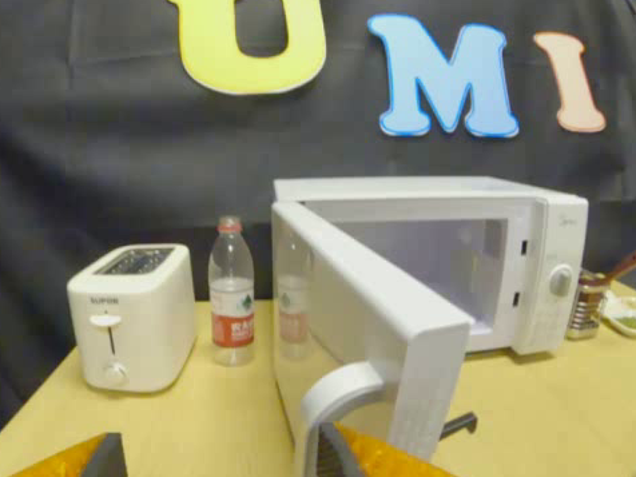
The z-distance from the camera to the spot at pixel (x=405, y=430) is 16 cm.
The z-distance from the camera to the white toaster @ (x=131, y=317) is 47 cm.
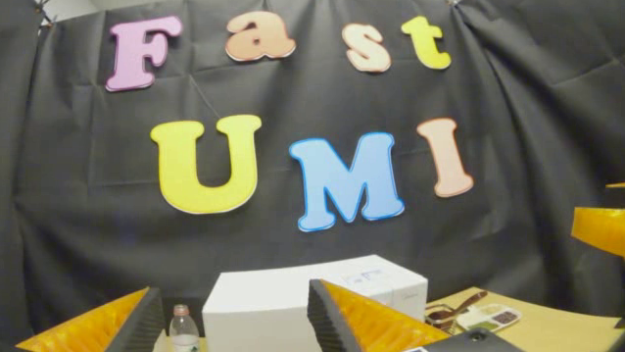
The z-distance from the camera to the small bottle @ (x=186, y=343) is 58 cm.
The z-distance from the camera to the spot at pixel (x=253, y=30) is 110 cm.
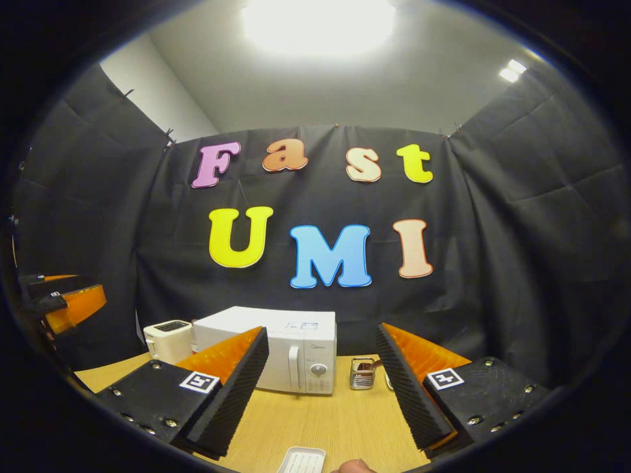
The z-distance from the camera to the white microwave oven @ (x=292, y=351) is 44 cm.
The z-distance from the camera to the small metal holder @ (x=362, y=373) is 47 cm.
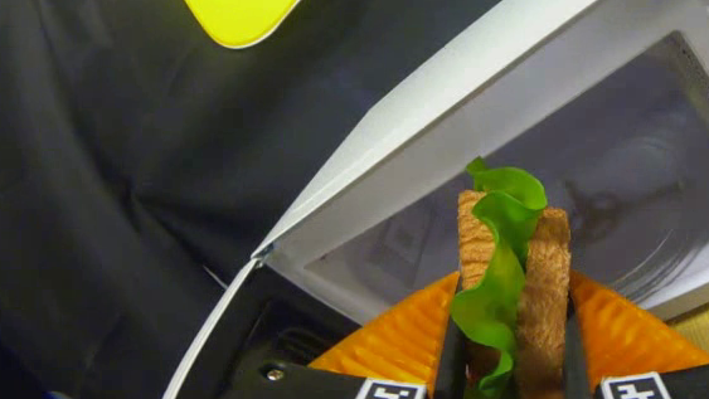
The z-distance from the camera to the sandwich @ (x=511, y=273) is 12 cm.
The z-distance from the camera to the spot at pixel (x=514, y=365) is 11 cm.
